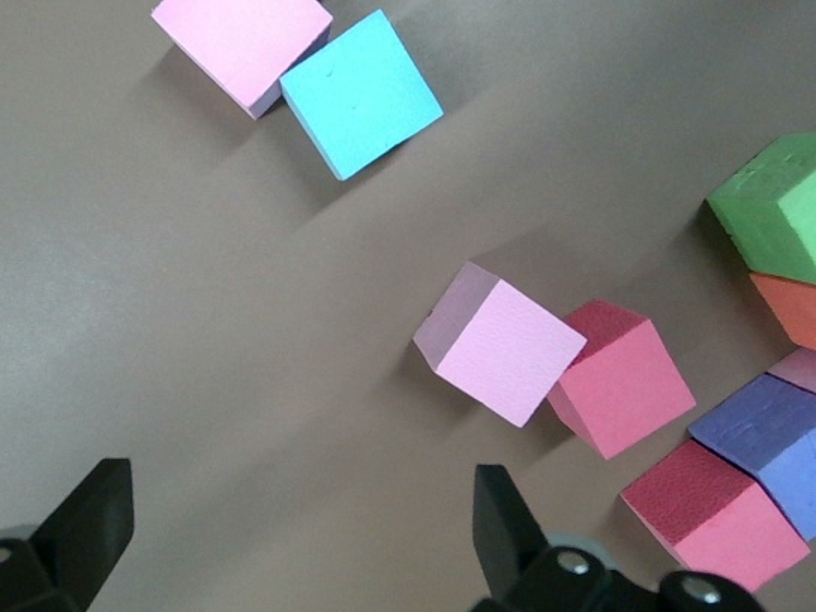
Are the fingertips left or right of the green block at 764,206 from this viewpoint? left
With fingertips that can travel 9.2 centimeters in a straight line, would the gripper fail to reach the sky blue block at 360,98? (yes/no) yes
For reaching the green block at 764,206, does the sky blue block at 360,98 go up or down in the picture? down
